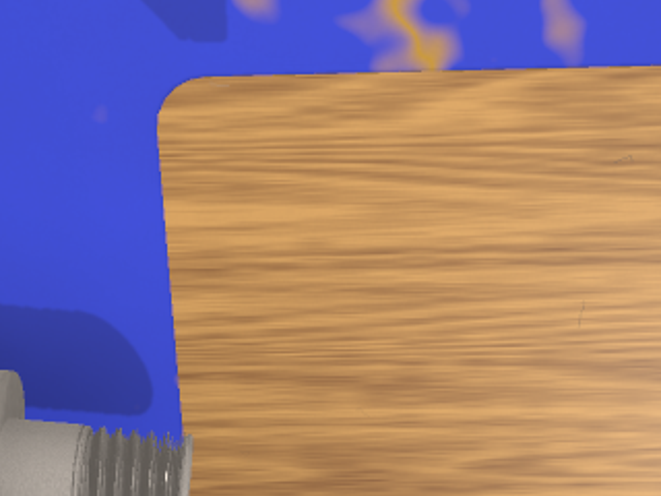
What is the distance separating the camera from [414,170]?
184mm

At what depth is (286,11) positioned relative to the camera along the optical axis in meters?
0.171

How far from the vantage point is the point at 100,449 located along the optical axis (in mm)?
181

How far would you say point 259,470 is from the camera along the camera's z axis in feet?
0.690

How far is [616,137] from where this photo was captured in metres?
0.183

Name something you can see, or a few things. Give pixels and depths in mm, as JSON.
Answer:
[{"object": "bolt", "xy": [7, 468], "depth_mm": 175}]
